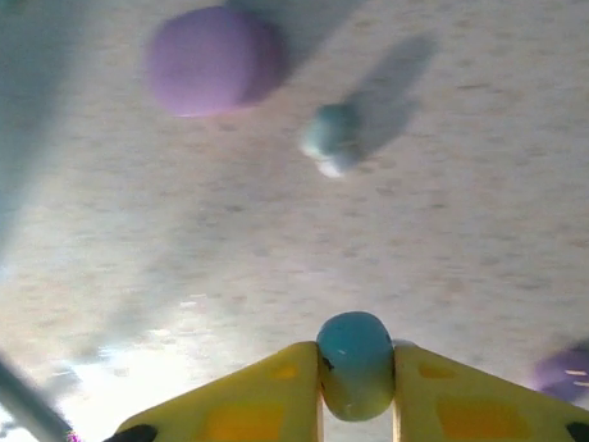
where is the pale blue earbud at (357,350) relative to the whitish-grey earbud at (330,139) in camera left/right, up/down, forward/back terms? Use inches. right by 0.3, down by 1.8 and back by 4.1
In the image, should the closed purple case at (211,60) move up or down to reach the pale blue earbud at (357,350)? down
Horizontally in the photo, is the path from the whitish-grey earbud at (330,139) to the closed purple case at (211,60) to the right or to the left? left
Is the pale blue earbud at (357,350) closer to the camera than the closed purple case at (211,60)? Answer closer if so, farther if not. closer
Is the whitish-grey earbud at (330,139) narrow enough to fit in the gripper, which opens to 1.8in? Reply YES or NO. YES
